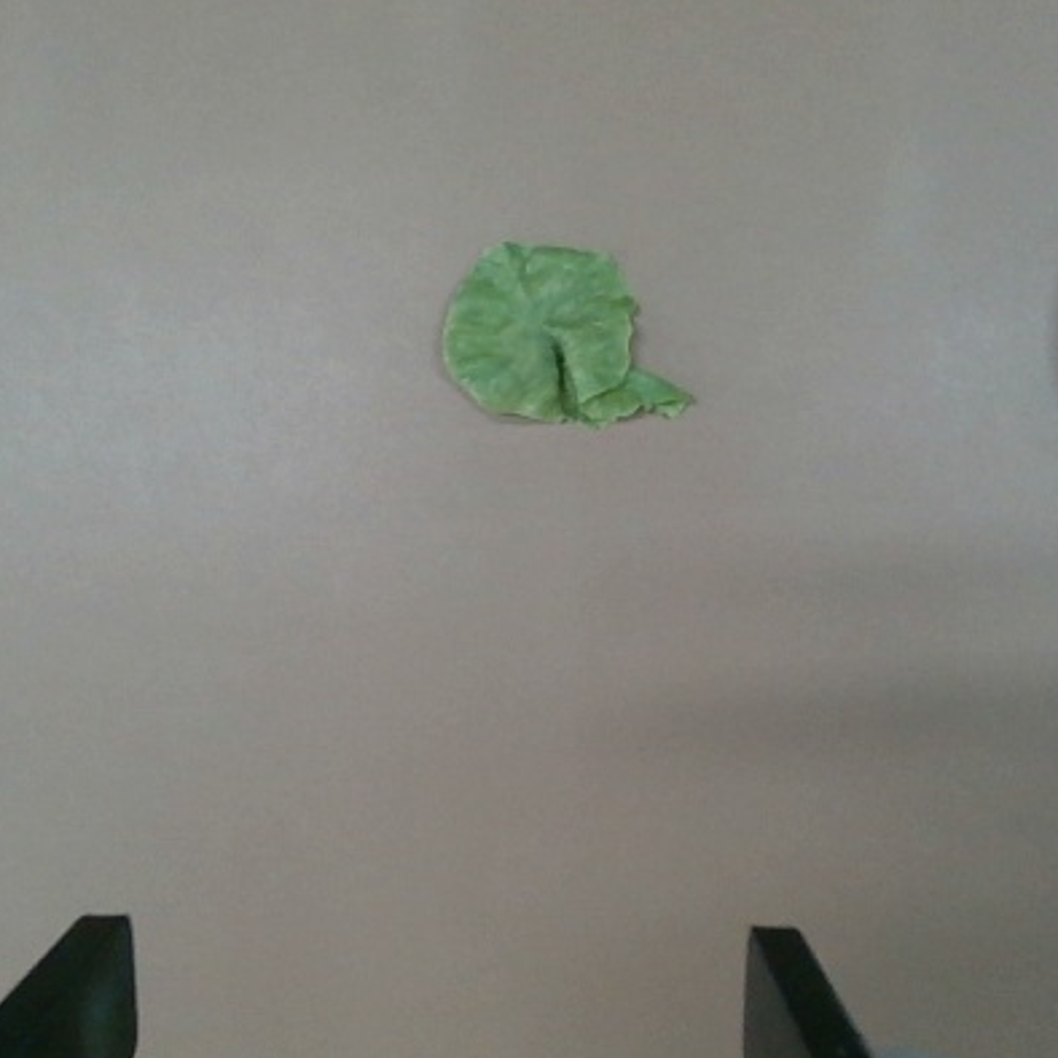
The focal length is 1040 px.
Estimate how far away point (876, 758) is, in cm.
65.0
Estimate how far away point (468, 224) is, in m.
0.62
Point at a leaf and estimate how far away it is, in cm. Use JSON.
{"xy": [538, 318], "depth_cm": 62.0}
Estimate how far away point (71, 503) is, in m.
0.64
